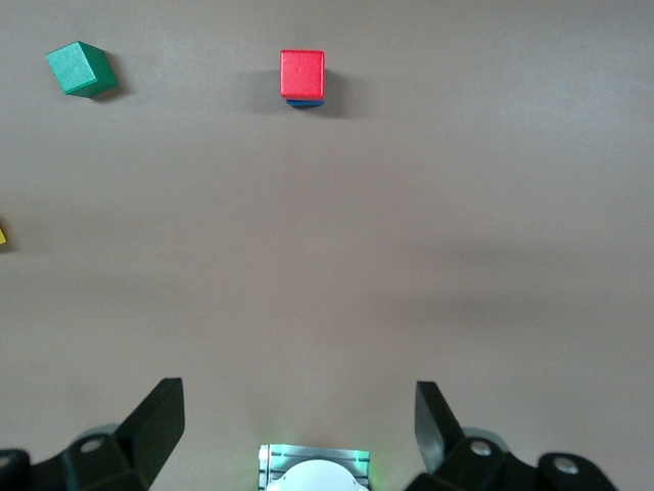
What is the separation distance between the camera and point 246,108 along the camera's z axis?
549 mm

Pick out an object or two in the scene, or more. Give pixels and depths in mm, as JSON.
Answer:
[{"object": "red block", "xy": [301, 73], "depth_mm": 456}]

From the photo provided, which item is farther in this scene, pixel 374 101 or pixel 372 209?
pixel 372 209

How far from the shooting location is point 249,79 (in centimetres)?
53.9

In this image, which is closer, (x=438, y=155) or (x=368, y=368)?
(x=438, y=155)

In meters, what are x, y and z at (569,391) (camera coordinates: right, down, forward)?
(0.408, 0.245, 0.667)

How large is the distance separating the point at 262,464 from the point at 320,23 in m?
0.72

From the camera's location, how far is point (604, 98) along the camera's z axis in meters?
0.54

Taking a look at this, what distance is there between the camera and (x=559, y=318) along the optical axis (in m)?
0.63

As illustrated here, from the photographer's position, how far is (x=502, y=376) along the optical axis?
660mm

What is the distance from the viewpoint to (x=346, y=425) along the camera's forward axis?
2.257ft

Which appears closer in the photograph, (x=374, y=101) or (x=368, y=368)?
(x=374, y=101)

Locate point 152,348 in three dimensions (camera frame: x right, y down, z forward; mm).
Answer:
(-292, 167, 649)

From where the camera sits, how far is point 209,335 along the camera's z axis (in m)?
0.64

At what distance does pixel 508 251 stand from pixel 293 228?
0.33m

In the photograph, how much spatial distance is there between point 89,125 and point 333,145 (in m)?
0.35

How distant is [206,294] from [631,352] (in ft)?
2.29

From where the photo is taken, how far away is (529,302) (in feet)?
2.05
